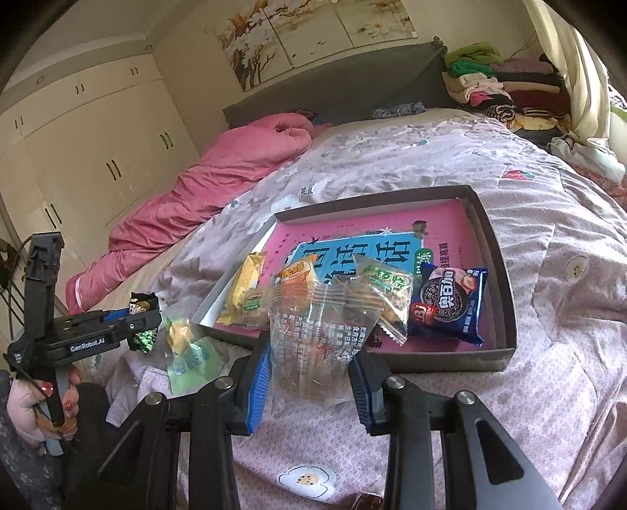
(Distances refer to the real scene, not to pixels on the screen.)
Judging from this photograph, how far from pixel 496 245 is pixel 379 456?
0.185 metres

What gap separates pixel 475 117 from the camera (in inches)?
25.12

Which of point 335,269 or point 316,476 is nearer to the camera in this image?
point 316,476

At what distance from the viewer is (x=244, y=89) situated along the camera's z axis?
1.895 m

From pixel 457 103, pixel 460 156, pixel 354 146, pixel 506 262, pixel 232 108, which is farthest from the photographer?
pixel 232 108

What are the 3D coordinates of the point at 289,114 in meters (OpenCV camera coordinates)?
(-0.123, -0.915, 1.154)

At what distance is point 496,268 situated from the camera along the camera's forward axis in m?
0.156

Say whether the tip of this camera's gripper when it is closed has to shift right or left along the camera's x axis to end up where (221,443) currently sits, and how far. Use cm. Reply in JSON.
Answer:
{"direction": "left", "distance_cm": 2.4}

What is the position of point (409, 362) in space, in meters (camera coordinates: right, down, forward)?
(0.062, 0.055, 0.136)

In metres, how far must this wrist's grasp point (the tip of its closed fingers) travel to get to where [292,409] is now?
0.075

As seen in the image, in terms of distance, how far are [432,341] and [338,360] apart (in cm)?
9.0

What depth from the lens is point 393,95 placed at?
4.651ft

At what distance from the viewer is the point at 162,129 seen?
203.0 cm

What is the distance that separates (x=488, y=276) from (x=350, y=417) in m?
0.160

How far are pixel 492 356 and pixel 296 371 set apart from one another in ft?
0.370

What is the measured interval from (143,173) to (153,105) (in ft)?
3.075

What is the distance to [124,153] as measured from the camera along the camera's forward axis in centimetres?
164.9

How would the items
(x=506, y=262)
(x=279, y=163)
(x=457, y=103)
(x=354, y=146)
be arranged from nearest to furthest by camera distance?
(x=506, y=262) < (x=354, y=146) < (x=279, y=163) < (x=457, y=103)

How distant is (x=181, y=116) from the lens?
2214mm

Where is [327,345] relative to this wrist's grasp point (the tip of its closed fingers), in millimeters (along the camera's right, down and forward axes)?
(6, -7, -31)

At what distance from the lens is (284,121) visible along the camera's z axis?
1.116 m

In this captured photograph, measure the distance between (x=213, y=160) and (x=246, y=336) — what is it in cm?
73.3

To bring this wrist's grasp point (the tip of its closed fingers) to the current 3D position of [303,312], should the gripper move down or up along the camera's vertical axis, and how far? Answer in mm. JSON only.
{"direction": "up", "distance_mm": 20}

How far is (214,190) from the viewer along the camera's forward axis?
0.727 m

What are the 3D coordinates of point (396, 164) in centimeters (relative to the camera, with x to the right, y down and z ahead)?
(19.9, -25.4, 49.0)

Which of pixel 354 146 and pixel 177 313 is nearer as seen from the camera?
pixel 177 313
